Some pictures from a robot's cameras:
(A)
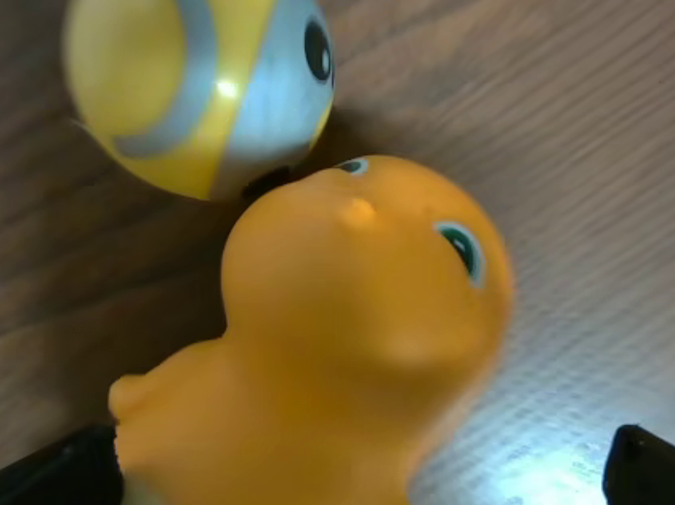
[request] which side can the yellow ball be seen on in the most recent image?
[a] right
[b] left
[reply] [b]
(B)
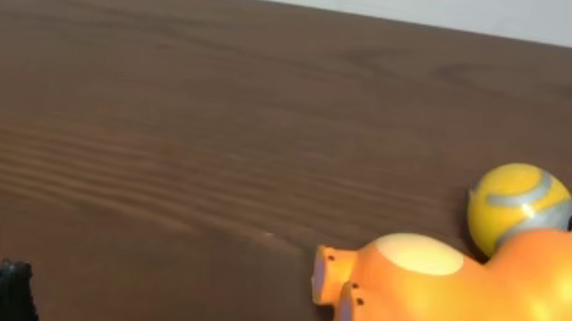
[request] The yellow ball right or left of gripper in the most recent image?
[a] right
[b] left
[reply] [a]
